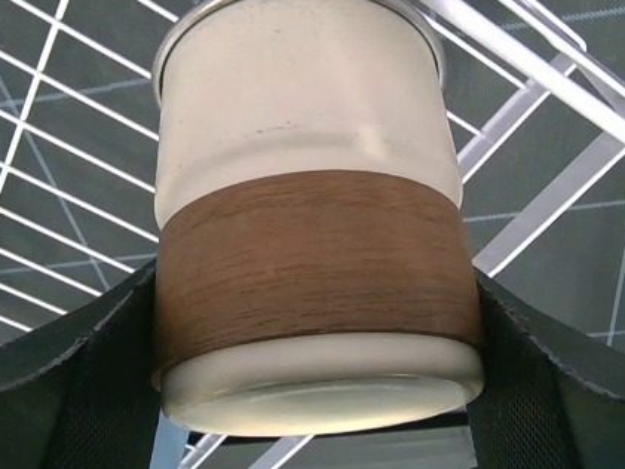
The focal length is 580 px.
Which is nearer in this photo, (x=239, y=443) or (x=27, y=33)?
(x=27, y=33)

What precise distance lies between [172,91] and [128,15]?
0.512ft

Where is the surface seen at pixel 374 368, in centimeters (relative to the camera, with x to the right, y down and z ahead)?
(1.0, 2.2, 9.6)

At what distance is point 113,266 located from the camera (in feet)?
1.183

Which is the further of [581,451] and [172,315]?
[172,315]

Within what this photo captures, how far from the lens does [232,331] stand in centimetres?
9.9

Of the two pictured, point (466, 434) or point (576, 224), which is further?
point (466, 434)

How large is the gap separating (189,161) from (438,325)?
0.192ft

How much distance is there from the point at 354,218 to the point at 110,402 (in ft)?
0.174

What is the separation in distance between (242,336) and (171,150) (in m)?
0.048

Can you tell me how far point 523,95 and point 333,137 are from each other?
14.9cm

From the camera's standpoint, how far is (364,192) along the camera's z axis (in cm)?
10.8

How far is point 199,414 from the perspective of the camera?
0.111 meters

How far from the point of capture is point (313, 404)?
109 mm

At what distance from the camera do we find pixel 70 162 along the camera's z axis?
0.315 meters

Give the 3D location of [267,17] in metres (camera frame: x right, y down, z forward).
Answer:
(-0.010, -0.047, 0.122)

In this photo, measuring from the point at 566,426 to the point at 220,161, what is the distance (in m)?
0.074

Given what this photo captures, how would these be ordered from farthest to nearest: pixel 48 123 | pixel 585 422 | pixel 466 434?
1. pixel 466 434
2. pixel 48 123
3. pixel 585 422

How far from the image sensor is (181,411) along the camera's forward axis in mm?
109

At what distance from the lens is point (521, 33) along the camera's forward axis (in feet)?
0.848

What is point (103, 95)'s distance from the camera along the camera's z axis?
0.947 feet

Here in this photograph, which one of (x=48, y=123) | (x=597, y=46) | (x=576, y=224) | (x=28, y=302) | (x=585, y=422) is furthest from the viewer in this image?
(x=28, y=302)

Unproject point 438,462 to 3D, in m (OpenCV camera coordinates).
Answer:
(0.102, 0.183, 0.476)
